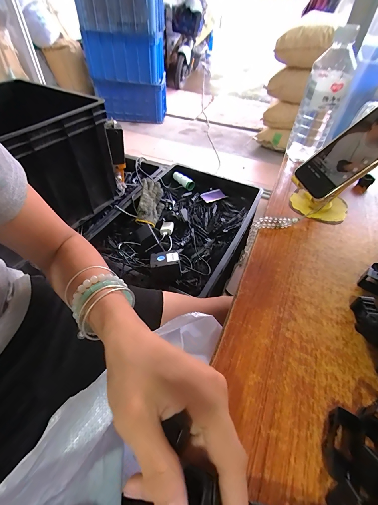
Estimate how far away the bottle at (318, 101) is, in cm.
46.1
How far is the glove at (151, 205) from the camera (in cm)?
88.6
